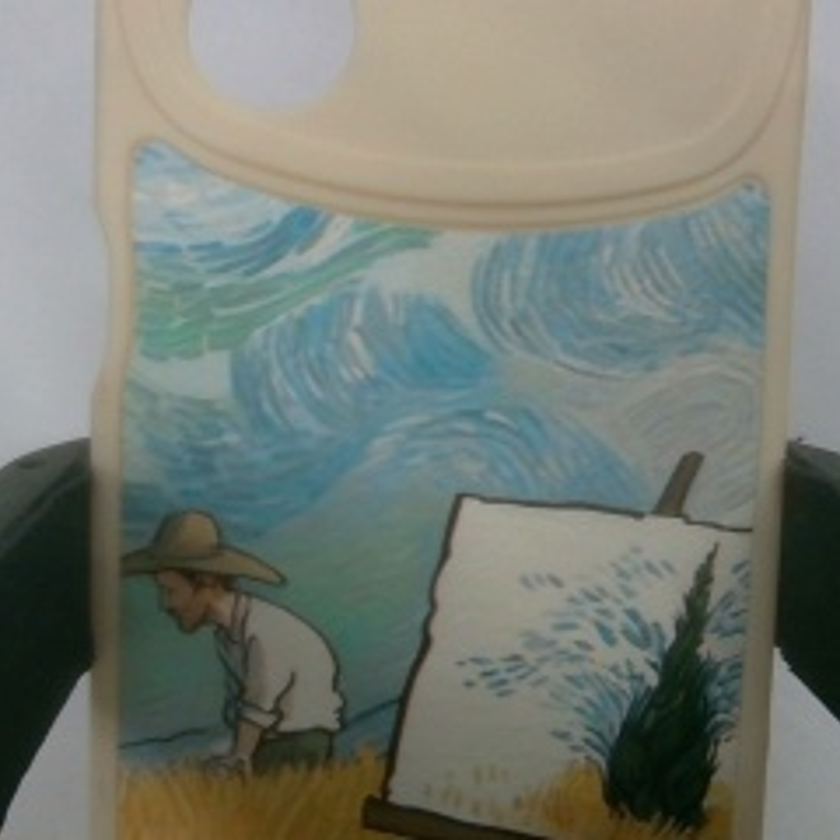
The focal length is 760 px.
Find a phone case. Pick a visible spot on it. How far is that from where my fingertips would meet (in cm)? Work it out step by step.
Where the fingertips would meet: at (423, 463), depth: about 11.2 cm
Phone case: at (439, 439), depth: about 7.3 cm
Forward = object depth - fingertip depth = 7.3 - 11.2 = -3.9 cm
Right of the fingertips: about -0.2 cm
Down from the fingertips: about -0.5 cm
Total distance = sqrt(forward^2 + right^2 + down^2) = sqrt((-3.9)^2 + (-0.2)^2 + (-0.5)^2) = 3.9 cm
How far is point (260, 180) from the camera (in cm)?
7.2
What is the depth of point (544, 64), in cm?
7.2
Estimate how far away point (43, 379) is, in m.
0.157
